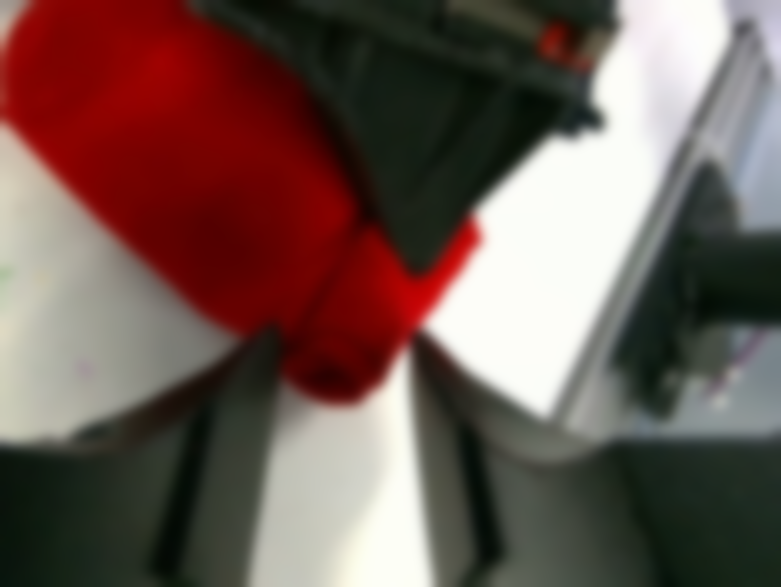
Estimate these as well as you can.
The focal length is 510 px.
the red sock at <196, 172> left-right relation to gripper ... left
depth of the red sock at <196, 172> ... 0.151 metres
